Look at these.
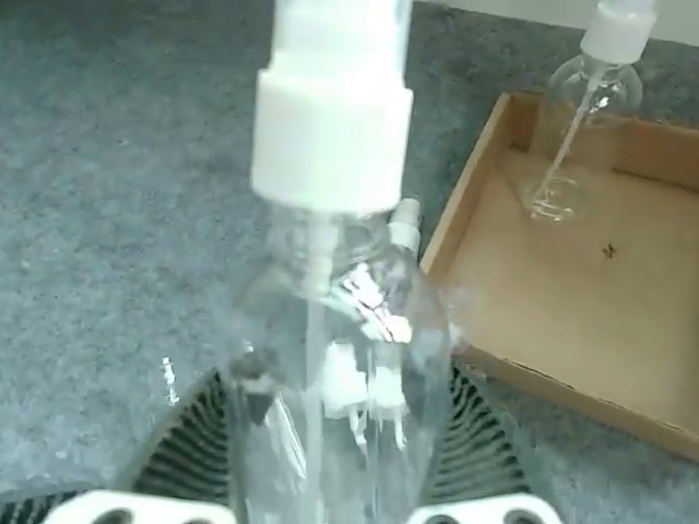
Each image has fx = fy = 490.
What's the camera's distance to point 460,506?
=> Around 77 mm.
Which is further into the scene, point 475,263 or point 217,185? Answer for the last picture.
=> Point 217,185.
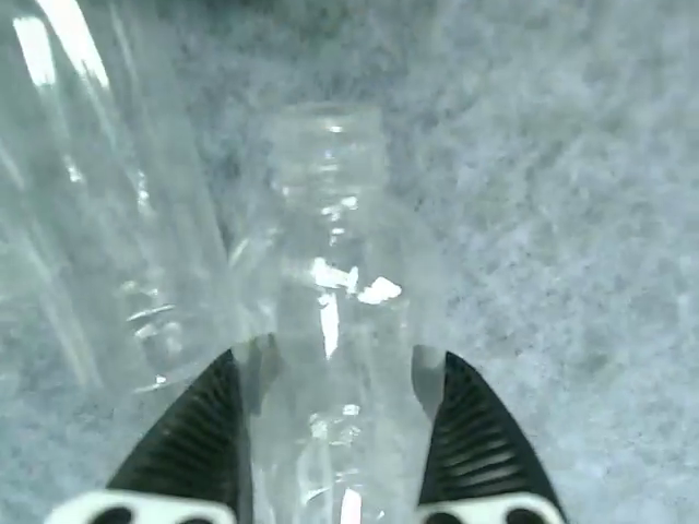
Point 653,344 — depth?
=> Around 144 mm.
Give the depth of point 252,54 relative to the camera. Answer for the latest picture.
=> Around 117 mm.
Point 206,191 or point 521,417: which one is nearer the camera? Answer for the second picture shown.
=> Point 206,191.
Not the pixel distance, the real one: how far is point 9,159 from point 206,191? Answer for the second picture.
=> Around 52 mm.
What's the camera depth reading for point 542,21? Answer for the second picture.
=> Around 112 mm.
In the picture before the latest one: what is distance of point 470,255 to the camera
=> Around 279 mm.
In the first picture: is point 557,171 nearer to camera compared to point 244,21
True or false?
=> True.
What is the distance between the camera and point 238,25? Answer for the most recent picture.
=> Around 115 mm.
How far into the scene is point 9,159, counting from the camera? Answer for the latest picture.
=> Around 129 mm.
